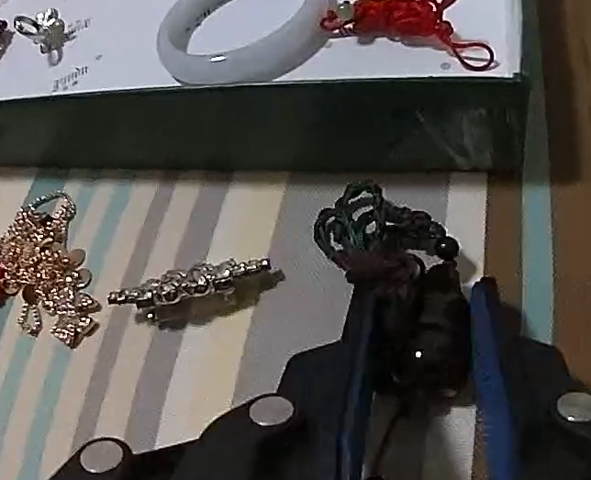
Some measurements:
Estimate the camera's range to the point at (x=495, y=161). (Unit: centimetres) -> roughly 14.2 centimetres
Which is at a greater distance from the camera, the point at (x=324, y=478) or the point at (x=54, y=298)? -> the point at (x=54, y=298)
What's the as-the-crow-flies distance from the point at (x=585, y=456) to the point at (x=324, y=478) (centimetres)? -> roughly 3.7 centimetres
Say whether the point at (x=83, y=54) sits closer to the lens than the point at (x=284, y=54) does. Write 1 for yes and 0 for no. -> 0
Give me the direct distance from the point at (x=495, y=161) to the point at (x=157, y=109). (Unit: centimetres) -> roughly 9.4 centimetres
Straight-line distance, the point at (x=284, y=54) to the point at (x=54, y=298) (centimetres)? -> roughly 11.1 centimetres
Find the distance between the point at (x=157, y=109) and the camera. (Unit: centimetres) -> roughly 15.2 centimetres
